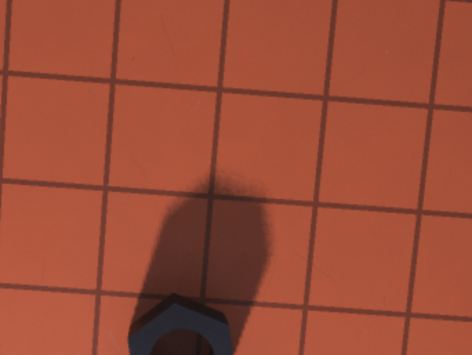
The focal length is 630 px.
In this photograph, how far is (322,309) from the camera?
258 mm

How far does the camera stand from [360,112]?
0.847 ft

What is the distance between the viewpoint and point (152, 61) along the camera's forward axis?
0.247m

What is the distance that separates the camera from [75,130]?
0.244 meters

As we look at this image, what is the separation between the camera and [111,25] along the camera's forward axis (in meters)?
0.245

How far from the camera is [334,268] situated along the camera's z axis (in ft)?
0.847

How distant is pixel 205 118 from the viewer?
0.821 ft
